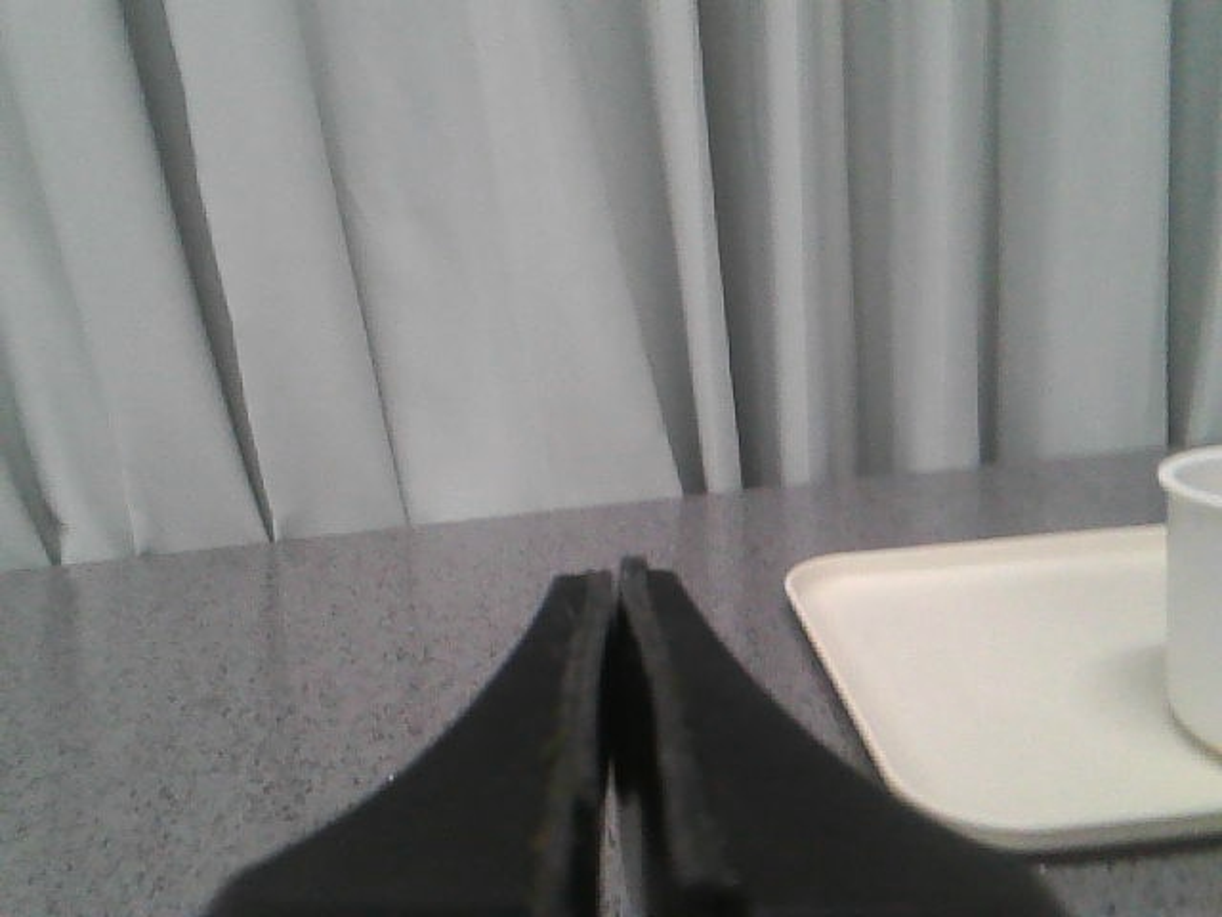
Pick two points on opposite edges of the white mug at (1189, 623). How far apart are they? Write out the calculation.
Physical size ≈ 9.2 cm
Opposite edges: (1189, 451), (1189, 730)
Apparent size = 730 - 451 = 279 px
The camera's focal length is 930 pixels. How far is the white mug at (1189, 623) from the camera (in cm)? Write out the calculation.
Distance = focal length * physical size / apparent size = 930 * 9.2 / 279 = 30.7 cm
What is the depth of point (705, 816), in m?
0.065
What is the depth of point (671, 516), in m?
0.601
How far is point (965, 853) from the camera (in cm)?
6.2
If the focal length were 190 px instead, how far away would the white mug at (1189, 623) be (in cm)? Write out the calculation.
Distance = focal length * physical size / apparent size = 190 * 9.2 / 279 = 6.3 cm
